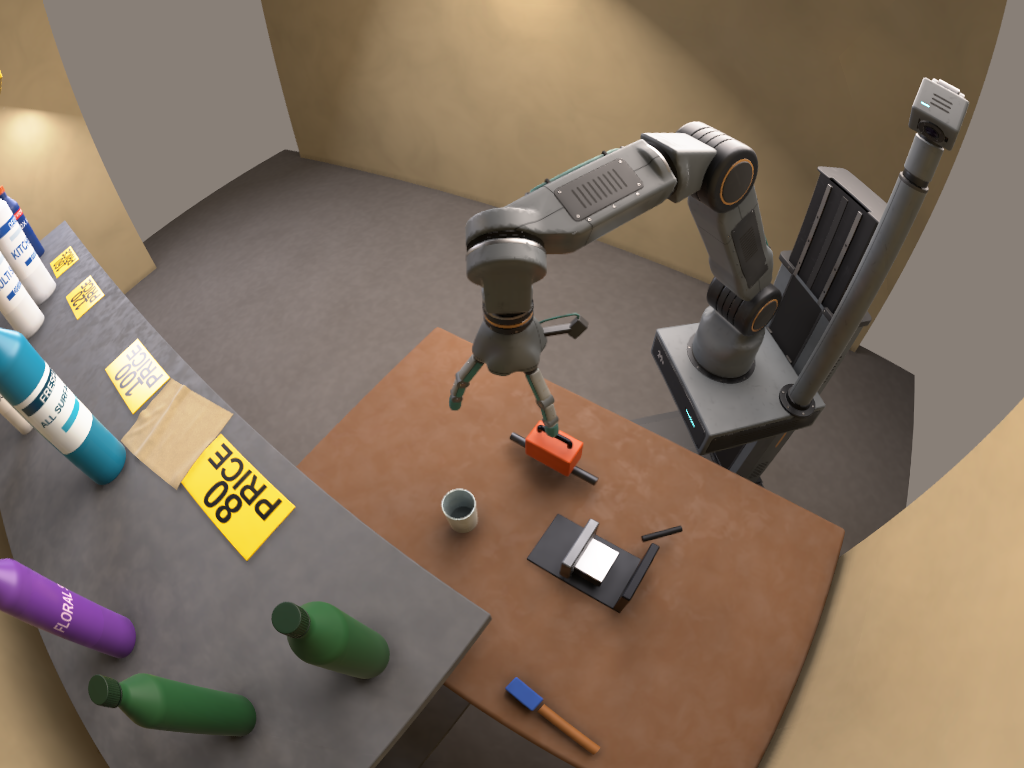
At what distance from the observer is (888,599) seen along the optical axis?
0.490 m

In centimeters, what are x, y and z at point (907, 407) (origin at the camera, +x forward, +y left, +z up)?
(182.3, -194.8, -11.6)

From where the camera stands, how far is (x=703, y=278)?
7.799 feet

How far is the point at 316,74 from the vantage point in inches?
112.37

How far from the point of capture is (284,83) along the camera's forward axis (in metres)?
3.098

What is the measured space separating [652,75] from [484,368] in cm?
165.8

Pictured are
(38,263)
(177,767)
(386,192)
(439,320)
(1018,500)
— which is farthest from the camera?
(386,192)

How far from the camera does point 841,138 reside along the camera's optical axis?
1455mm

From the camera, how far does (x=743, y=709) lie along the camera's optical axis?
57.8cm

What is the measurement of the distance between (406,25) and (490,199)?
1.224 m

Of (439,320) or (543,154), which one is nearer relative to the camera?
(439,320)

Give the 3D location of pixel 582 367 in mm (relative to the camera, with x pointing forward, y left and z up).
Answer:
(2045, -300, 70)

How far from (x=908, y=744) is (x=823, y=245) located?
86.8 cm

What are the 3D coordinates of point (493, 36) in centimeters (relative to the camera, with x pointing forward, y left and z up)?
(202.1, 9.4, 176.9)

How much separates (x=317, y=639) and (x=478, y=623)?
0.267 metres

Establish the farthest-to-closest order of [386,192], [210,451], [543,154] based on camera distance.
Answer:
[386,192], [543,154], [210,451]

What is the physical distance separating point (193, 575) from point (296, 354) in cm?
164.4

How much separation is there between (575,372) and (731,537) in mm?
1306

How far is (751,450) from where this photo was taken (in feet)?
4.017

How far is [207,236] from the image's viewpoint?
9.750 feet

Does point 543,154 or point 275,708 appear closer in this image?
point 275,708

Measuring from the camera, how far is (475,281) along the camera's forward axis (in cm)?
50.2

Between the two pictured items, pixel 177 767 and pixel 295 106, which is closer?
pixel 177 767
